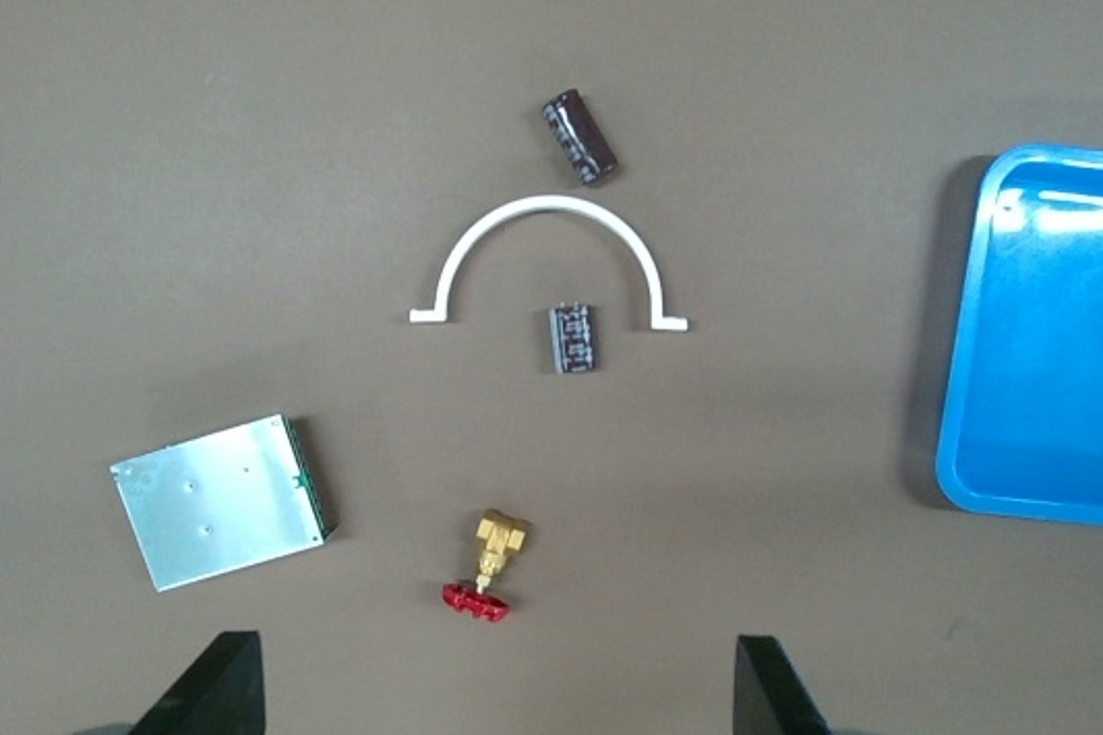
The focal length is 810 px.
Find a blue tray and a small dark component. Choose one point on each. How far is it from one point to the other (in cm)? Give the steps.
Blue tray: at (1072, 417), depth: about 60.6 cm
Small dark component: at (572, 123), depth: about 55.4 cm
Gap in the image plane: about 43.5 cm
Depth gap = 60.6 - 55.4 = 5.2 cm
Total distance = sqrt(gap in the image plane^2 + depth gap^2) = sqrt(43.5^2 + 5.2^2) = 43.8 cm
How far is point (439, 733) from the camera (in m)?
0.63
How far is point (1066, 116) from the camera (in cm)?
58.2
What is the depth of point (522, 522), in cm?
61.3
